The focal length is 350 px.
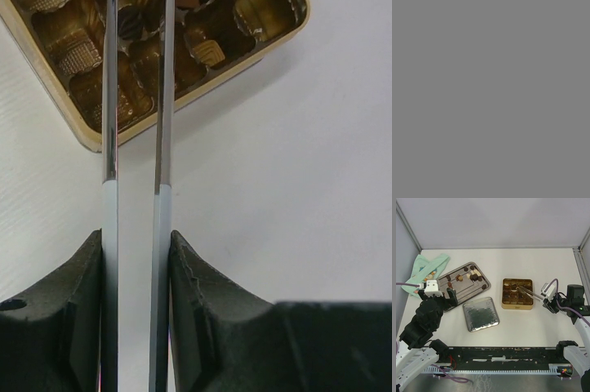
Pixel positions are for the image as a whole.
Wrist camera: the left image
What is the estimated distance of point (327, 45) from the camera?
33.3 centimetres

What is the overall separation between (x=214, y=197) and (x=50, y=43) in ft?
0.548

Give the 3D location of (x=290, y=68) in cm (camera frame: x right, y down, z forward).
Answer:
(8.0, -11.0, 31.9)

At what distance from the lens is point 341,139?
33.5 centimetres

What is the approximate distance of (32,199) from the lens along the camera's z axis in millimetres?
241

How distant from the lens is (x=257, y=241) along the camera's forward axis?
0.304 m

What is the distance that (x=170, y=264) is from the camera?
0.113 meters

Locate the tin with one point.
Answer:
(42, 73)

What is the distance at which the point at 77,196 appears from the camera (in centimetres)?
25.3

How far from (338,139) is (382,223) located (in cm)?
8.8

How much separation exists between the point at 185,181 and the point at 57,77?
0.126m

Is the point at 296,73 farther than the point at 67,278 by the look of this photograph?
Yes

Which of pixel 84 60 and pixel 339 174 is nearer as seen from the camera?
pixel 84 60

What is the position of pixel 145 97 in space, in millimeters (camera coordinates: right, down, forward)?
(-36, -69, 246)

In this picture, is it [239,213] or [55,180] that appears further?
[239,213]

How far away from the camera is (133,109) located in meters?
0.258

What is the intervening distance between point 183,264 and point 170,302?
0.017 meters

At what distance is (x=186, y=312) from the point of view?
78 millimetres
